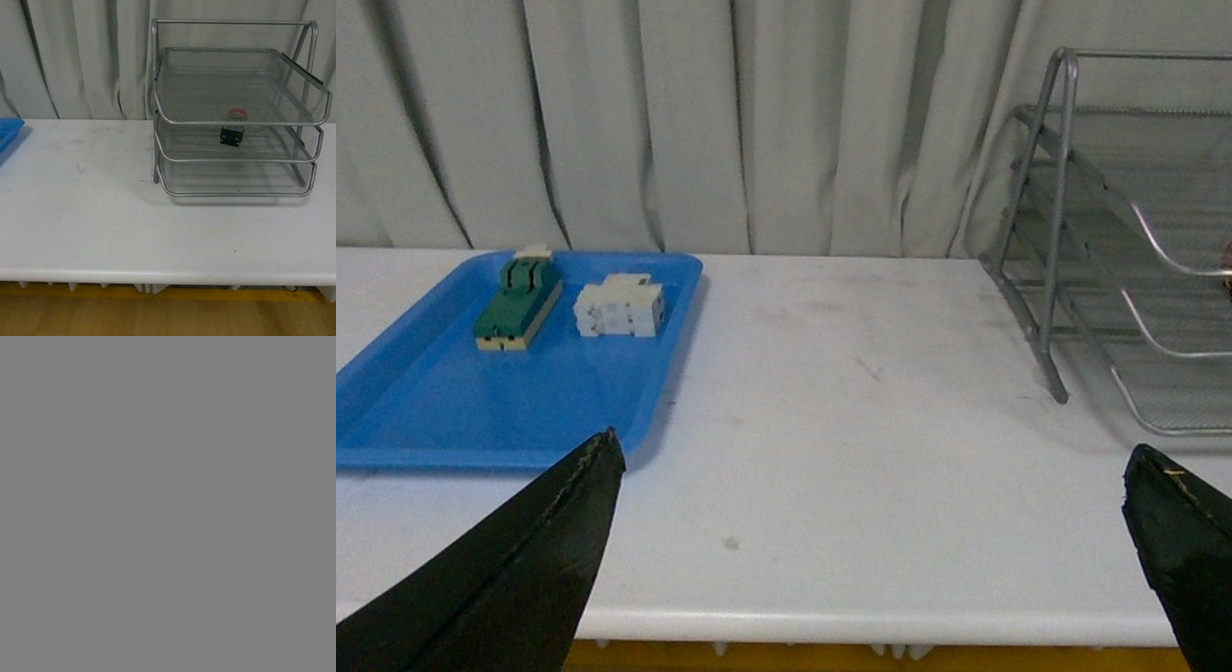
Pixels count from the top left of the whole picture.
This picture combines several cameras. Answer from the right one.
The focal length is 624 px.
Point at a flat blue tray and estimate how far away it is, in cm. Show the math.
Position in the image: (405, 408)
Opposite edges: (352, 361), (674, 361)
Apparent span = 674 − 352 = 322 px
Real span ≈ 26.6 cm
Distance from the camera = focal length × real span / apparent span = 624 × 26.6 / 322 = 51.5 cm
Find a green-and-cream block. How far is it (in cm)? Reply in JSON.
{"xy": [518, 307], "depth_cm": 58.5}
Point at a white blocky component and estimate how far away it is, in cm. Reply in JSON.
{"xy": [618, 307], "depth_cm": 58.3}
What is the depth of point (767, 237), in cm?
73.6
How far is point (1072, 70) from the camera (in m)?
0.500
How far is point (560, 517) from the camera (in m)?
0.079
